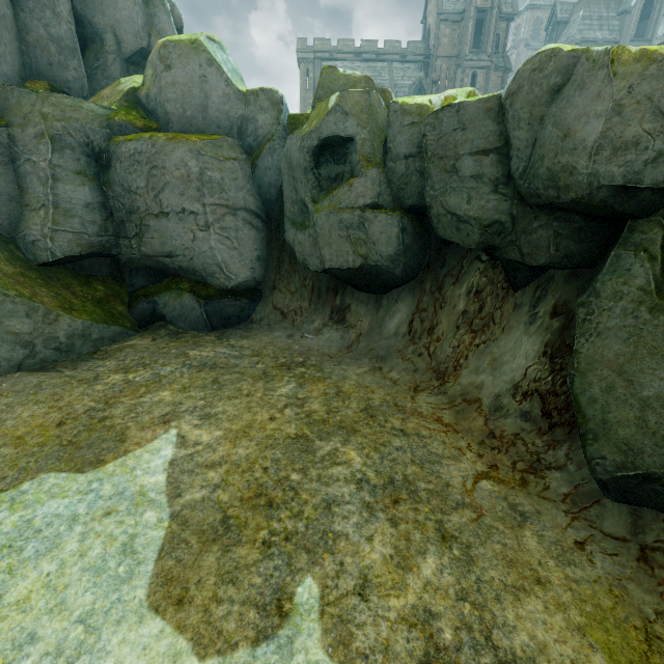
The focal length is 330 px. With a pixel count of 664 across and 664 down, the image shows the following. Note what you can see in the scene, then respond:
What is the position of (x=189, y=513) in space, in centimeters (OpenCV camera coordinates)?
(-207, 262, 481)

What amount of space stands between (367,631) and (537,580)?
7.07 ft

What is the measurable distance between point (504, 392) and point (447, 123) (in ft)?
17.7

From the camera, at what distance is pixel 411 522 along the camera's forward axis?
469 centimetres

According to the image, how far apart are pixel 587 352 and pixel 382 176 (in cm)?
586

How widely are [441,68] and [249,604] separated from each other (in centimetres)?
5508

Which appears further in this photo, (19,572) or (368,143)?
(368,143)

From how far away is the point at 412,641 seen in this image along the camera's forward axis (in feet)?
11.3

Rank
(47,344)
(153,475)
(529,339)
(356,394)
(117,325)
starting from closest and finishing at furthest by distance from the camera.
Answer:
(153,475) < (529,339) < (356,394) < (47,344) < (117,325)

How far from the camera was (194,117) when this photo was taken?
409 inches

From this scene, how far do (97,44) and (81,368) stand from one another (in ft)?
45.8

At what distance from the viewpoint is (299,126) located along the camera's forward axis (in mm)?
11633

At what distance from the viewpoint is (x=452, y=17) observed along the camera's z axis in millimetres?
40094

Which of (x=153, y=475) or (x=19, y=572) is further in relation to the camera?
(x=153, y=475)

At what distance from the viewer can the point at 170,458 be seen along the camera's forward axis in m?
5.81

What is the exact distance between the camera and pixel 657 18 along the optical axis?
1753 inches

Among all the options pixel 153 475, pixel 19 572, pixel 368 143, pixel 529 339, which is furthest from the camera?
pixel 368 143

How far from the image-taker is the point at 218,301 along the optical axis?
36.7ft

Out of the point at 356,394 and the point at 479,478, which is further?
the point at 356,394

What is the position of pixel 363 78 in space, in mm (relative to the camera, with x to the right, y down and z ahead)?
(881, -7062, 9242)

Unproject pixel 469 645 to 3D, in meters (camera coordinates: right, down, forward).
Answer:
(1.41, 3.22, 3.41)

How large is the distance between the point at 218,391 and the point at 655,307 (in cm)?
790

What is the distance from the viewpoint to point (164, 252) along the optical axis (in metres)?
11.0
